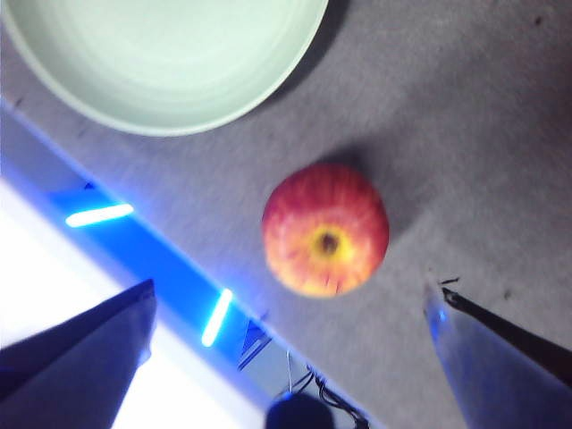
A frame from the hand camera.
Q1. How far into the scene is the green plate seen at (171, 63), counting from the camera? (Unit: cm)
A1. 25.3 cm.

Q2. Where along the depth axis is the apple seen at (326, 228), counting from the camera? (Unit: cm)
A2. 20.7 cm.

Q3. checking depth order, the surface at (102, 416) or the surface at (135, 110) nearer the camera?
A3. The surface at (102, 416).

